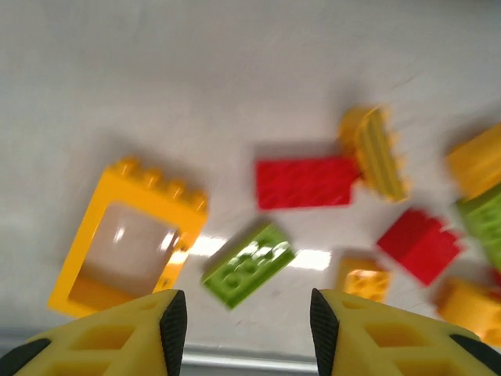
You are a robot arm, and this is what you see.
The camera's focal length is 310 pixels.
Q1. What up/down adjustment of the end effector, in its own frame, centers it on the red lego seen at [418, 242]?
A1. 4.8 centimeters down.

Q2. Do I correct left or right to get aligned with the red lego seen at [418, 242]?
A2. Right.

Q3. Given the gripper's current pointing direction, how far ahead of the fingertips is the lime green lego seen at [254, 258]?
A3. 10.3 centimeters.

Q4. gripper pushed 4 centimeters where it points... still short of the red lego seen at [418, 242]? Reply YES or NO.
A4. YES.

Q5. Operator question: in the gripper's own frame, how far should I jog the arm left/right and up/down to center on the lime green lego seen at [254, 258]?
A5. 0.6 centimeters to the right and 6.5 centimeters down.

